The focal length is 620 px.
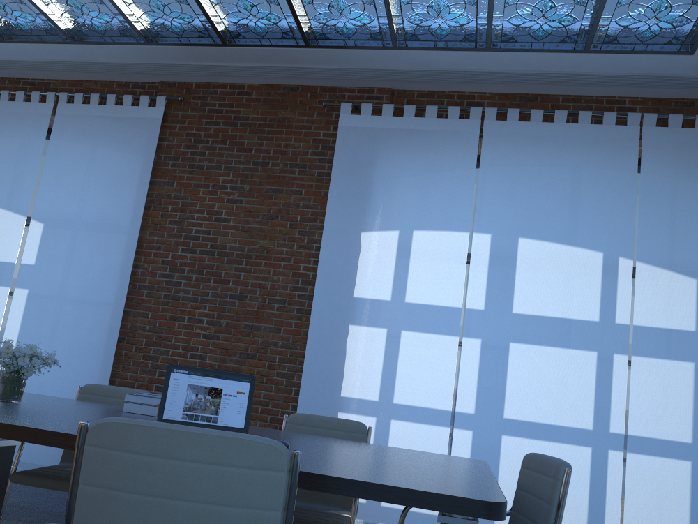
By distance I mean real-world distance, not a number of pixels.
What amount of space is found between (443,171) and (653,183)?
5.76 feet

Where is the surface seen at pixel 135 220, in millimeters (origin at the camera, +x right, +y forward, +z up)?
(-2076, 6031, 399)

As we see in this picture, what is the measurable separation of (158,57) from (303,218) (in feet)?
6.87

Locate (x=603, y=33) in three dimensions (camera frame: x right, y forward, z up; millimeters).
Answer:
(1936, 4771, 1737)

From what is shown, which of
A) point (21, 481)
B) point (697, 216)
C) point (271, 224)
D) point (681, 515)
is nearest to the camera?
point (21, 481)

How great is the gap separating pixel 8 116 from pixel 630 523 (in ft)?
23.1

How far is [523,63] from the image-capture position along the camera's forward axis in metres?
5.28

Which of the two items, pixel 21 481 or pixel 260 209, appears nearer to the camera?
pixel 21 481

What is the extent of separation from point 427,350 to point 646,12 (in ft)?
9.88

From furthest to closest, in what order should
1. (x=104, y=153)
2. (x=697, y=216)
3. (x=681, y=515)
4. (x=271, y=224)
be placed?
(x=104, y=153), (x=271, y=224), (x=697, y=216), (x=681, y=515)

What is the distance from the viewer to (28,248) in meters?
6.18

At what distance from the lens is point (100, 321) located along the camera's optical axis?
5.84m

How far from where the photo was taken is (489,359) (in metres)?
5.12

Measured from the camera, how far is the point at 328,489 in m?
1.81

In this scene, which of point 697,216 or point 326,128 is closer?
point 697,216

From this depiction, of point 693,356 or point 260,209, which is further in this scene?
point 260,209

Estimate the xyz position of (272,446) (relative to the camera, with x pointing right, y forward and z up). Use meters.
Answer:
(-0.19, 1.49, -0.45)

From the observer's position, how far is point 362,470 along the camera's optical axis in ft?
6.83

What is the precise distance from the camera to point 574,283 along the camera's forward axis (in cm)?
514

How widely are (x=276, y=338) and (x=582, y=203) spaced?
292 cm

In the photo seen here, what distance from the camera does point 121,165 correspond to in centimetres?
621

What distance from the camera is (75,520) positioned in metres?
1.48

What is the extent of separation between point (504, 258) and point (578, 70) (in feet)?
5.55
